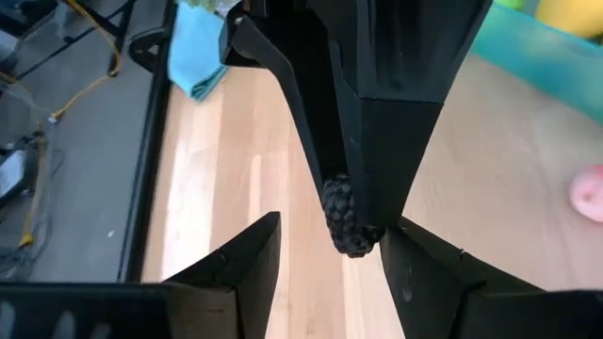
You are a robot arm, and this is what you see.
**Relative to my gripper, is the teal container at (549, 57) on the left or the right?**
Right

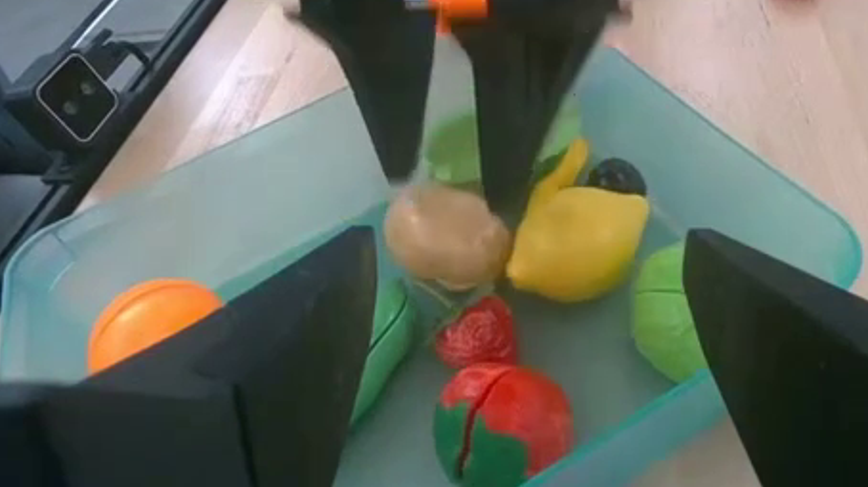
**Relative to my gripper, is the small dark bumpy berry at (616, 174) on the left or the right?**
Right

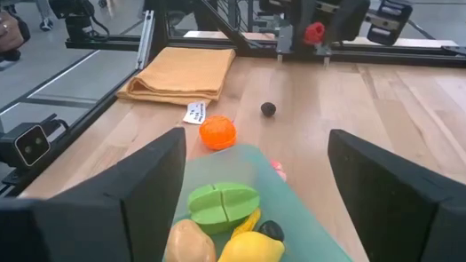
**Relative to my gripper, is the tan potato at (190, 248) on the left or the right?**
Left

